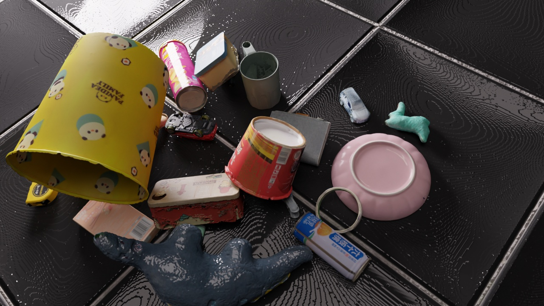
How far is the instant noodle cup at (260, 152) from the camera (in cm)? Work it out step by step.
Edges: (278, 119), (252, 195)
Physical span across the line of sight: about 15.0 cm
Span in the image = sqrt((278 - 252)^2 + (195 - 119)^2) = 80 px
Focal length: about 390 px
Distance from the camera = focal length * physical span / span in the image = 390 * 15.0 / 80 = 73.1 cm
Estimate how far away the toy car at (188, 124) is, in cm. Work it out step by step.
Edges: (165, 124), (217, 129)
Physical span across the line of sight: about 11.5 cm
Span in the image = sqrt((217 - 165)^2 + (129 - 124)^2) = 52 px
Distance from the camera = focal length * physical span / span in the image = 390 * 11.5 / 52 = 86.2 cm
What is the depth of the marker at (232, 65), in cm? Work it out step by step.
Edges: (230, 41), (230, 86)
Physical span across the line of sight: about 11.0 cm
Span in the image = 86 - 41 = 45 px
Distance from the camera = focal length * physical span / span in the image = 390 * 11.0 / 45 = 95.3 cm
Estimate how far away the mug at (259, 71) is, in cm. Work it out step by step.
Edges: (250, 41), (255, 108)
Physical span across the line of sight: about 15.0 cm
Span in the image = sqrt((255 - 250)^2 + (108 - 41)^2) = 67 px
Distance from the camera = focal length * physical span / span in the image = 390 * 15.0 / 67 = 87.3 cm
